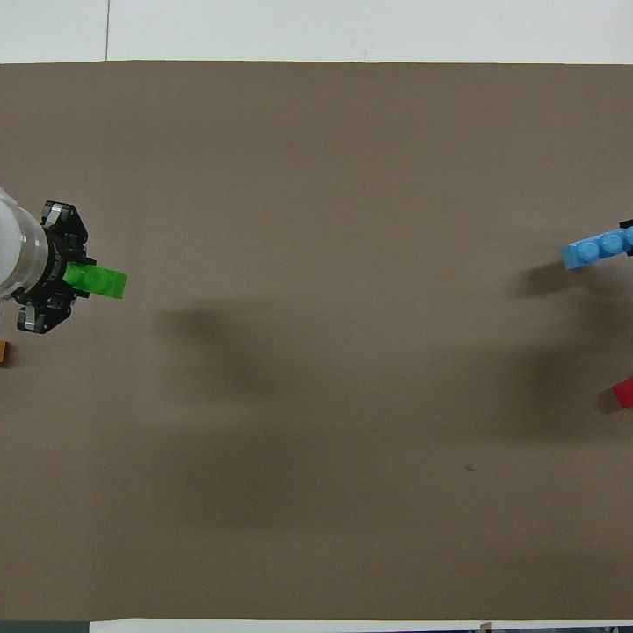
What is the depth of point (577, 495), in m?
0.83
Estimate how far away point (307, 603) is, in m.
0.81
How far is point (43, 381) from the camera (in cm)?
84.3
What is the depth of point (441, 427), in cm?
84.0
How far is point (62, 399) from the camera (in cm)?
84.2
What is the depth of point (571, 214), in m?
0.88
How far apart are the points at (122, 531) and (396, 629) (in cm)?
39.3
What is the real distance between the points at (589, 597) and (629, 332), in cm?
36.6
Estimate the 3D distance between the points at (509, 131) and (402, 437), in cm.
47.3
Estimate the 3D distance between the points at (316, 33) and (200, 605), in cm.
83.7
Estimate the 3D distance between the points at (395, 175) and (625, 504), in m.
0.56
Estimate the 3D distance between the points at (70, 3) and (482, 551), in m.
1.01
